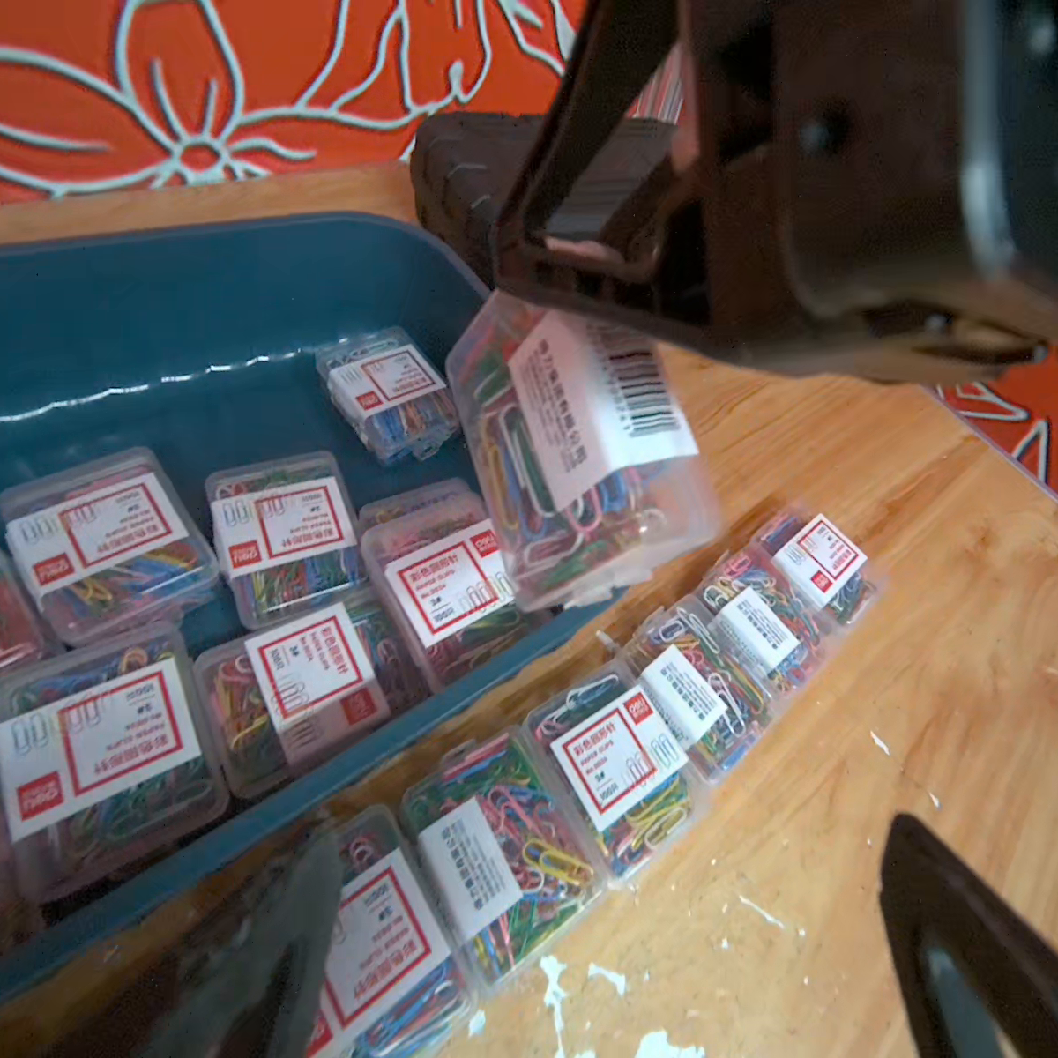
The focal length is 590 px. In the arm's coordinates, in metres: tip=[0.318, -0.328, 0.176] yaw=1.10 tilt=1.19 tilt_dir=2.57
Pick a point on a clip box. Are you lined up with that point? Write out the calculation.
Clip box: pixel (584, 466)
Where the gripper would land if lowered vertically: (507, 951)
Gap right in the picture ~ -0.006 m, ignoring height (the point only appears right of the landing spot because of the viewpoint)
Gap up in the picture ~ 0.081 m
Picture right, in the arm's axes = (cos(yaw), sin(yaw)) = (cos(1.10), sin(1.10)) = (0.454, 0.891)
Picture up, in the arm's axes = (-sin(yaw), cos(yaw)) = (-0.891, 0.454)
Move = gap right * picture right + gap up * picture up = -0.006 * (0.454, 0.891) + 0.081 * (-0.891, 0.454) = (-0.075, 0.031) m
New position = tip + move = (0.318, -0.328) + (-0.075, 0.031) = (0.243, -0.297) m
Length of the move = sqrt((-0.075)**2 + 0.031**2) = 0.081 m
Lined up (within 0.02 m)? 0.081 >= 0.02, so no
